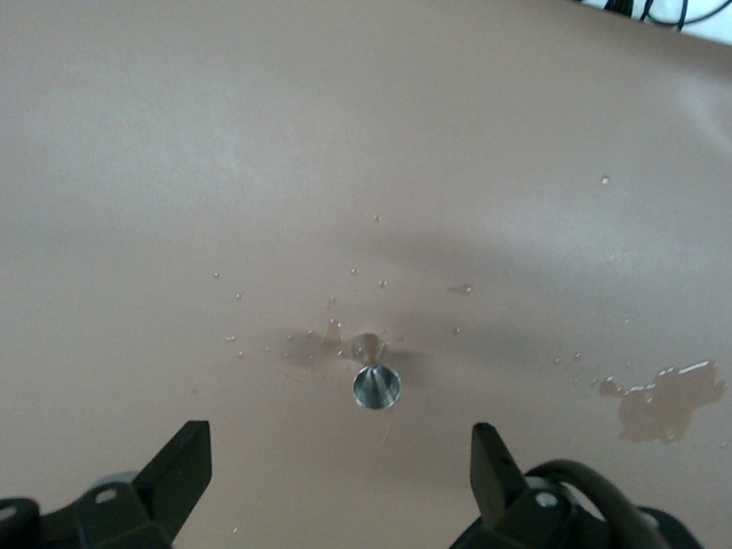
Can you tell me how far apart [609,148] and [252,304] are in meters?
0.47

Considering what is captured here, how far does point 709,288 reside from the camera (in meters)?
0.57

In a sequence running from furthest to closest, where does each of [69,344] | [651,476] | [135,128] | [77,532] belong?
[651,476] → [69,344] → [135,128] → [77,532]

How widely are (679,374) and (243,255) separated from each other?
1.937ft

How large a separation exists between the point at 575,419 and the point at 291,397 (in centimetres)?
37.8

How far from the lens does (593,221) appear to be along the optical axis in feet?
1.79

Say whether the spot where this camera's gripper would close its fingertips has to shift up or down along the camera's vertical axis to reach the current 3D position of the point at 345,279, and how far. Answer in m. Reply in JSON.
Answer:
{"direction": "up", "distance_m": 0.062}

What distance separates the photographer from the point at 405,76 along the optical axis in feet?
1.64

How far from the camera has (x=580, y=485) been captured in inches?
5.13

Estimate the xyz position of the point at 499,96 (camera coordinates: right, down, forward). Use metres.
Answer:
(0.150, -0.211, 0.510)

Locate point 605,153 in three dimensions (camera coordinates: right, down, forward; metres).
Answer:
(0.284, -0.151, 0.530)

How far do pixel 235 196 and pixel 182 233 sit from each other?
0.248 ft

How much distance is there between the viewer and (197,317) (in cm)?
53.0

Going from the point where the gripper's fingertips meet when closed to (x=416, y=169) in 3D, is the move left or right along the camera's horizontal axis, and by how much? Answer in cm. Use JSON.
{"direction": "right", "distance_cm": 6.6}

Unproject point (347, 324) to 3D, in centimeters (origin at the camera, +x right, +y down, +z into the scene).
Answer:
(-2.7, 5.5, 54.4)

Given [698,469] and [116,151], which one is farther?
[698,469]

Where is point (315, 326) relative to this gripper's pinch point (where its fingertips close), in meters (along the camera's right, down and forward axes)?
(-0.056, -0.005, 0.378)

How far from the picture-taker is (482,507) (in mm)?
135

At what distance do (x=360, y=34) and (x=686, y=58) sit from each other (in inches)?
15.11

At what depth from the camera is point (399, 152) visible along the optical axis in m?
0.51

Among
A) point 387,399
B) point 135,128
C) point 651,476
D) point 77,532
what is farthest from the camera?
point 651,476

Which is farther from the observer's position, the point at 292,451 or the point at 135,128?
the point at 292,451

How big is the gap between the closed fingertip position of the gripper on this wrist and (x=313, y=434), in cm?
42.9

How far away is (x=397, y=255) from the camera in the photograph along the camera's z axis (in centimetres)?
53.4

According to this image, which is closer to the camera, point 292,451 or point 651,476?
point 292,451

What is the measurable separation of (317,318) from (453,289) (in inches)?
6.71

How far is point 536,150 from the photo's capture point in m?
0.52
